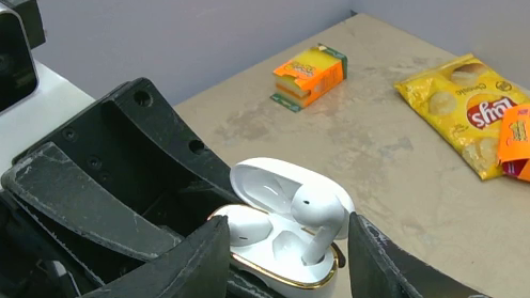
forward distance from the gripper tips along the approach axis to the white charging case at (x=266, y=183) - 1.8 centimetres
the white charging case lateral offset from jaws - Left 0.8 centimetres
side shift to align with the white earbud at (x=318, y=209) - Right 1.1 centimetres
